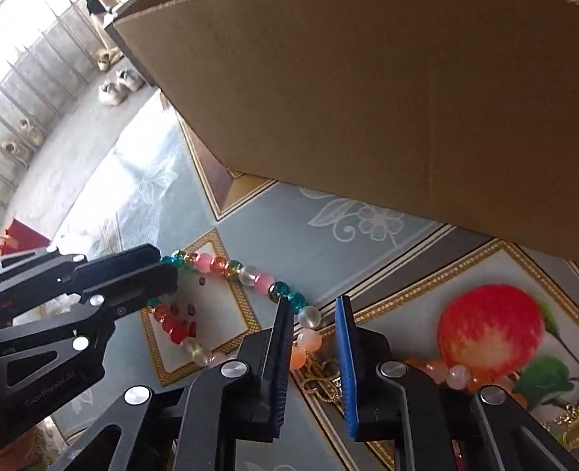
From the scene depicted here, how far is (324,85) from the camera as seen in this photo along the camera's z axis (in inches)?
3.39

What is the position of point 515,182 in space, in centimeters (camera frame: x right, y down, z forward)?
(7.0, -1.6, 8.1)

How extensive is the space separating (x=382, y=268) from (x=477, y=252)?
1.69 inches

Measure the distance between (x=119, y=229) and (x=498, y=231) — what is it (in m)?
0.230

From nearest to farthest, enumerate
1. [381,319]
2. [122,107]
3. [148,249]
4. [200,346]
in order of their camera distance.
[381,319] → [200,346] → [148,249] → [122,107]

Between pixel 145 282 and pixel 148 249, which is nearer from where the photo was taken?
pixel 145 282

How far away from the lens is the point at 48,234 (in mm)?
1132

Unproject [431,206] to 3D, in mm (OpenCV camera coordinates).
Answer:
(58, -12, 123)

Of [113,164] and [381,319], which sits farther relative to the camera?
[113,164]

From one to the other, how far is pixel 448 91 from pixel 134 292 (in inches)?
5.99

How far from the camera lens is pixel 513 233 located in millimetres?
109

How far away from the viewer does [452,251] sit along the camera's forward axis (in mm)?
126

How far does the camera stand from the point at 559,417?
0.079 metres

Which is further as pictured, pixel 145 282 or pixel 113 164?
pixel 113 164

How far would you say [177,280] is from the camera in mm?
170

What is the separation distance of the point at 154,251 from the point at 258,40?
13.2 cm

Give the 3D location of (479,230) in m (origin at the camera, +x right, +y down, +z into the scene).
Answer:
(0.081, -0.002, 0.121)

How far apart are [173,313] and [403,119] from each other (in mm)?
143

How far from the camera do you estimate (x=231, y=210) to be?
178 mm

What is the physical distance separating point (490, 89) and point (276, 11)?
5.5cm

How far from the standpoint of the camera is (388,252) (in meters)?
0.137

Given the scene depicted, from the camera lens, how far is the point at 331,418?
116mm

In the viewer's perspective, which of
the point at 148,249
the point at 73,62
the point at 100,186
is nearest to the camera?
the point at 148,249
